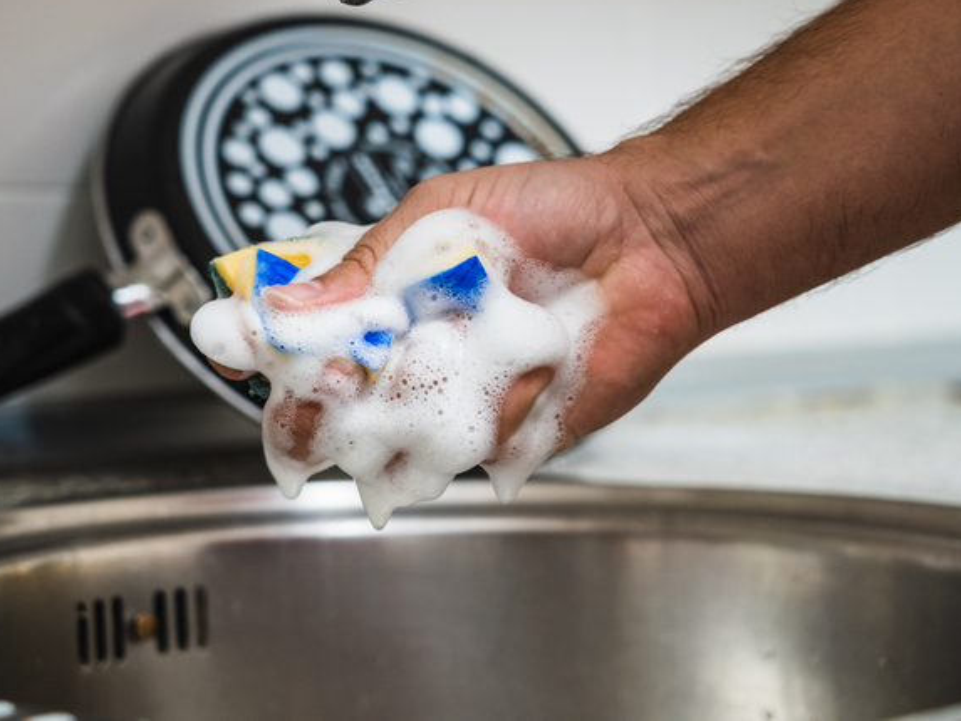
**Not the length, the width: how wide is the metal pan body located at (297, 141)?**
It's about 7.9 inches across.

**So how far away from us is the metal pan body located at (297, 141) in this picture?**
Somewhere near 33.0 inches.

